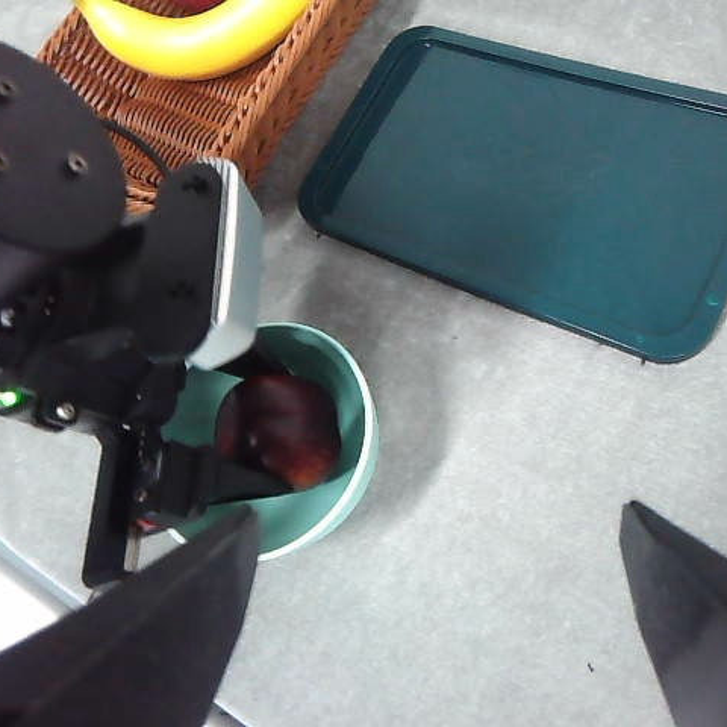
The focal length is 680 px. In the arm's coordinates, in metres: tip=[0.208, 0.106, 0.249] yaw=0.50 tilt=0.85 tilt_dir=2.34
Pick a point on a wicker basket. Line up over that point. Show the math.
Wicker basket: at (234, 117)
Going straight down, the gripper lands at: (575, 622)
Gap right in the image ≈ -0.166 m
Gap up in the image ≈ 0.271 m
Image right, in the arm's axes = (cos(yaw), sin(yaw)) = (cos(0.50), sin(0.50)) = (0.878, 0.479)
Image up, in the arm's axes = (-sin(yaw), cos(yaw)) = (-0.479, 0.878)
Move = gap right * image right + gap up * image up = -0.166 * (0.878, 0.479) + 0.271 * (-0.479, 0.878) = (-0.276, 0.158) m
Target = tip + move = (0.208, 0.106) + (-0.276, 0.158) = (-0.068, 0.264) m
Length of the move = sqrt((-0.276)^2 + 0.158^2) = 0.318 m
Lined up to begin with (within 0.02 m)? 0.318 >= 0.02, so no
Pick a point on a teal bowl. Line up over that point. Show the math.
Teal bowl: at (297, 518)
Going straight down, the gripper lands at: (575, 622)
Gap right in the image ≈ -0.134 m
Gap up in the image ≈ 0.049 m
Image right, in the arm's axes = (cos(yaw), sin(yaw)) = (cos(0.50), sin(0.50)) = (0.878, 0.479)
Image up, in the arm's axes = (-sin(yaw), cos(yaw)) = (-0.479, 0.878)
Move = gap right * image right + gap up * image up = -0.134 * (0.878, 0.479) + 0.049 * (-0.479, 0.878) = (-0.141, -0.021) m
Target = tip + move = (0.208, 0.106) + (-0.141, -0.021) = (0.067, 0.085) m
Length of the move = sqrt((-0.141)^2 + (-0.021)^2) = 0.143 m
Lined up to begin with (within 0.02 m)? 0.143 >= 0.02, so no
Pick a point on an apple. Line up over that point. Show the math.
Apple: at (277, 427)
Going straight down, the gripper lands at: (575, 622)
Gap right in the image ≈ -0.126 m
Gap up in the image ≈ 0.082 m
Image right, in the arm's axes = (cos(yaw), sin(yaw)) = (cos(0.50), sin(0.50)) = (0.878, 0.479)
Image up, in the arm's axes = (-sin(yaw), cos(yaw)) = (-0.479, 0.878)
Move = gap right * image right + gap up * image up = -0.126 * (0.878, 0.479) + 0.082 * (-0.479, 0.878) = (-0.150, 0.012) m
Target = tip + move = (0.208, 0.106) + (-0.150, 0.012) = (0.058, 0.118) m
Length of the move = sqrt((-0.150)^2 + 0.012^2) = 0.150 m
Lined up to begin with (within 0.02 m)? 0.150 >= 0.02, so no
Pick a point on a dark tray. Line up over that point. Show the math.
Dark tray: at (594, 197)
Going straight down, the gripper lands at: (575, 622)
Gap right in the image ≈ 0.029 m
Gap up in the image ≈ 0.227 m
Image right, in the arm's axes = (cos(yaw), sin(yaw)) = (cos(0.50), sin(0.50)) = (0.878, 0.479)
Image up, in the arm's axes = (-sin(yaw), cos(yaw)) = (-0.479, 0.878)
Move = gap right * image right + gap up * image up = 0.029 * (0.878, 0.479) + 0.227 * (-0.479, 0.878) = (-0.083, 0.213) m
Target = tip + move = (0.208, 0.106) + (-0.083, 0.213) = (0.125, 0.319) m
Length of the move = sqrt((-0.083)^2 + 0.213^2) = 0.229 m
Lined up to begin with (within 0.02 m)? 0.229 >= 0.02, so no
